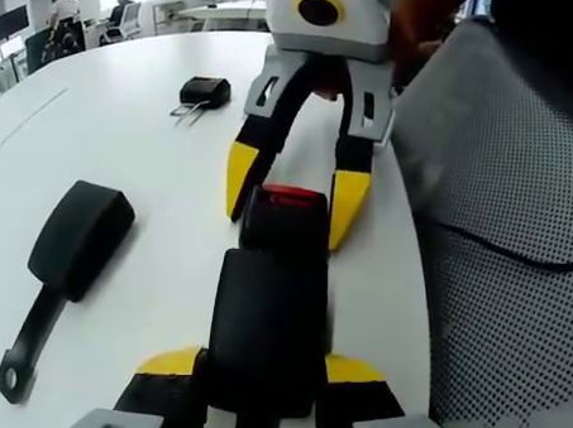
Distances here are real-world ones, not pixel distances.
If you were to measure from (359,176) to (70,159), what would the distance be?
259 mm

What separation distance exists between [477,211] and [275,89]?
6.53 inches

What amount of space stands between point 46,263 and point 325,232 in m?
0.165

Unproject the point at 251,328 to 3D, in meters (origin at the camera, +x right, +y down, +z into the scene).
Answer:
(-0.013, 0.045, 0.097)

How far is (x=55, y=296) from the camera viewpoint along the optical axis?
0.372 ft

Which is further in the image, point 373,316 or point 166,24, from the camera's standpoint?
point 166,24

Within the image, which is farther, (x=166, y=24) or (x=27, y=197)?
(x=166, y=24)

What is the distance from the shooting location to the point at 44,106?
0.284 metres

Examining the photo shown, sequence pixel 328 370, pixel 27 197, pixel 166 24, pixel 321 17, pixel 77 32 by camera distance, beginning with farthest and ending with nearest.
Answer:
pixel 166 24
pixel 77 32
pixel 27 197
pixel 321 17
pixel 328 370

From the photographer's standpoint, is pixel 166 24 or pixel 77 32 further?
pixel 166 24

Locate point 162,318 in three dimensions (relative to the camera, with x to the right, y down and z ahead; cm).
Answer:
(-6.5, 5.6, 12.3)

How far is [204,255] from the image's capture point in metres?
0.152

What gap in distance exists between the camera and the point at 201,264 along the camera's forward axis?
0.485 ft

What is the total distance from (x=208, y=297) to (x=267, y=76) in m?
0.151

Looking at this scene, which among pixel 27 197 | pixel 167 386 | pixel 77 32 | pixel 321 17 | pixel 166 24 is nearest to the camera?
pixel 167 386

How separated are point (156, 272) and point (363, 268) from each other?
0.126 metres

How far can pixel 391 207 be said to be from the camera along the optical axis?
7.86 inches

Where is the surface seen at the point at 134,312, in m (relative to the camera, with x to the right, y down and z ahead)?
(-0.082, 0.054, 0.122)

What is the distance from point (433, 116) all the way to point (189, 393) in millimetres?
293

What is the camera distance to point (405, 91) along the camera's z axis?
0.294 metres

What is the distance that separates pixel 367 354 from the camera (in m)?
0.126

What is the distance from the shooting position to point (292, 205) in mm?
149

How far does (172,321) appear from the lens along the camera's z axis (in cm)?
12.3
